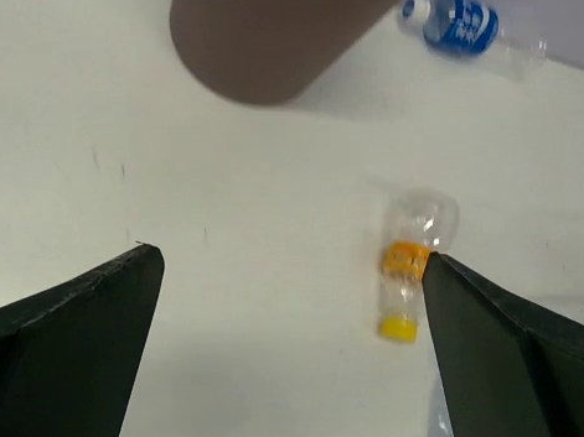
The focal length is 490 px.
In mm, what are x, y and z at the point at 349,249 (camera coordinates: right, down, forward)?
(57, 30, 482)

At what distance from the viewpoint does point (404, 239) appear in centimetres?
51.3

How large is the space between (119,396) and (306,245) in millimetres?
344

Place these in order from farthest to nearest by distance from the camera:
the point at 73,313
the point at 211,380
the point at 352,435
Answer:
the point at 352,435, the point at 211,380, the point at 73,313

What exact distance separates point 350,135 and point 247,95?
0.13 metres

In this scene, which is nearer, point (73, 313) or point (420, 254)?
point (73, 313)

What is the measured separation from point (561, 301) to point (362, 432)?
0.32m

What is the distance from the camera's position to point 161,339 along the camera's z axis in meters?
0.39

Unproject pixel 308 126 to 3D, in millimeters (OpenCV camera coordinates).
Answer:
(17, -95, 501)

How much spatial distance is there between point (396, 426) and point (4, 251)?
0.36 meters

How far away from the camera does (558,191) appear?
643 millimetres

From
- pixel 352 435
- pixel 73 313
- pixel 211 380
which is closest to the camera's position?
pixel 73 313

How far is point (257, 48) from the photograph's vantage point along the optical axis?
370 mm

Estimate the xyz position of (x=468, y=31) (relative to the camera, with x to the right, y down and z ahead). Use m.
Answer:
(0.214, -0.227, 0.575)

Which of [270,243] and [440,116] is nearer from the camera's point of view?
[270,243]

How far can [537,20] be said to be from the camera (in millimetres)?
639

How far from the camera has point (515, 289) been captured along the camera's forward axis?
55.9 cm

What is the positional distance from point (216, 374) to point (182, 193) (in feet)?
0.51

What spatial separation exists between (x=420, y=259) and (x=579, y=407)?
1.300 feet

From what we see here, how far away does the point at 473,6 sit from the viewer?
0.57 meters

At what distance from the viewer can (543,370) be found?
0.07 meters

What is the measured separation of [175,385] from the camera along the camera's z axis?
383 mm

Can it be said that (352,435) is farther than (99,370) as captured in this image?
Yes
